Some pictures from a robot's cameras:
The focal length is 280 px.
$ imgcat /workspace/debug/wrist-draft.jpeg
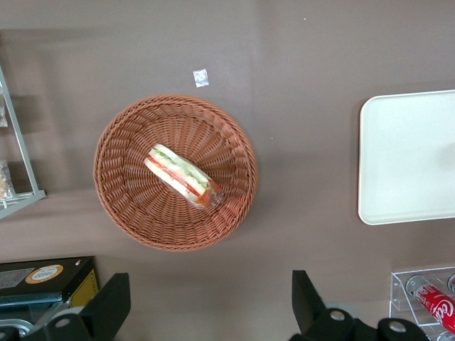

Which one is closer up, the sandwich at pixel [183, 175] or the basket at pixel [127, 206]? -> The sandwich
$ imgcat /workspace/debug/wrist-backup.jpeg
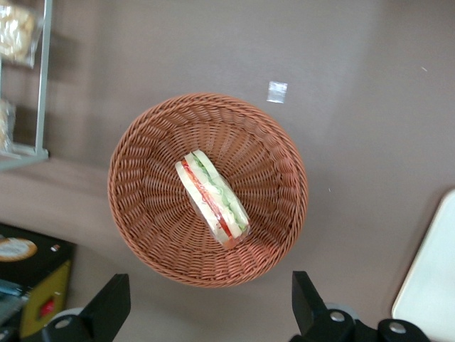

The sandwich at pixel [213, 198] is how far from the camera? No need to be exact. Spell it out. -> Thirty-six centimetres
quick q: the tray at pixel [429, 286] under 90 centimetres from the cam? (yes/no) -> Yes
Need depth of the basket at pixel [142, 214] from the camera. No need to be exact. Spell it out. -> Forty-five centimetres
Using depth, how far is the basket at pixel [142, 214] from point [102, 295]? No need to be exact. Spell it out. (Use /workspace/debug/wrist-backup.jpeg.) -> Thirty-four centimetres
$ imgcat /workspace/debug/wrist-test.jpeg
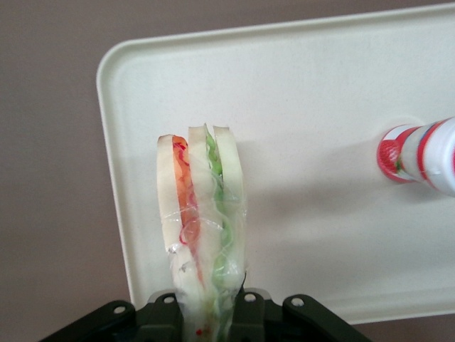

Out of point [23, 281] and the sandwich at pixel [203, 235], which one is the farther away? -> Point [23, 281]
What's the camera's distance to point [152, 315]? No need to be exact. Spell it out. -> Eleven centimetres
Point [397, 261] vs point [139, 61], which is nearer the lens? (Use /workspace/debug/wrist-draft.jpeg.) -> Point [139, 61]
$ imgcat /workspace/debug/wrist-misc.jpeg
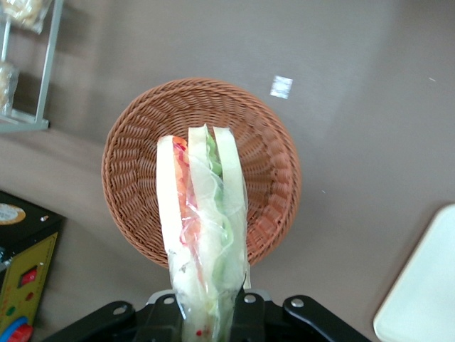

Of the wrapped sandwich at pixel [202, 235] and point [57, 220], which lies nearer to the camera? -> The wrapped sandwich at pixel [202, 235]
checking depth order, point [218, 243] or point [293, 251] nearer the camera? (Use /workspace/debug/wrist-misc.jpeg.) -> Point [218, 243]
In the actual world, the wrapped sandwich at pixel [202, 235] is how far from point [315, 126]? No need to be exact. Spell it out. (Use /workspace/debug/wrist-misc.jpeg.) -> Thirty-four centimetres
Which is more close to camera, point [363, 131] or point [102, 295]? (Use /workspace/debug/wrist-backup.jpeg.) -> Point [102, 295]
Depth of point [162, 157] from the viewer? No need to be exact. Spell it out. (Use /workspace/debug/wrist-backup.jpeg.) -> Forty-four centimetres
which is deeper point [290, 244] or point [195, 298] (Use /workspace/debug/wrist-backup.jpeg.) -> Point [195, 298]
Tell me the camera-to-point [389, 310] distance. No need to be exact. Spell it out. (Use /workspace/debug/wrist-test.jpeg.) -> Twenty-five centimetres
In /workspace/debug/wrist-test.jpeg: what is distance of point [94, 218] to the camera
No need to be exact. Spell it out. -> Twenty-five centimetres
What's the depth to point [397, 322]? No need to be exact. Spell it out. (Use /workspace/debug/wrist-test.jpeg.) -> Twenty-six centimetres
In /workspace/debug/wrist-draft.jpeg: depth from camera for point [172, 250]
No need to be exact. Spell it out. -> Fifty-three centimetres
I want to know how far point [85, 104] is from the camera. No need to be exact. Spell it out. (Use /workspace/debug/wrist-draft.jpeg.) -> Fifty-two centimetres
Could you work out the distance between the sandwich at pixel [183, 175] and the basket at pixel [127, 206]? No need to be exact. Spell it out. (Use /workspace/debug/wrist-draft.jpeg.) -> Sixteen centimetres
